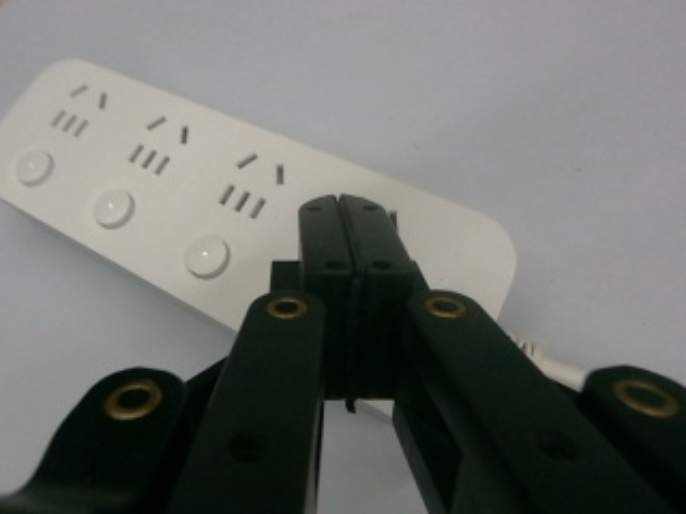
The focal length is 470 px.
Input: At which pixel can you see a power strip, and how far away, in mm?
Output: column 118, row 161, 166 millimetres
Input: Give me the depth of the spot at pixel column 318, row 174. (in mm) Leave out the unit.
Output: 156
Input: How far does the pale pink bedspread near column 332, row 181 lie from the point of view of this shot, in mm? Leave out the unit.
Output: not in view
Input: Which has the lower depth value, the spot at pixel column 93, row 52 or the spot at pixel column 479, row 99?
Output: spot at pixel column 479, row 99
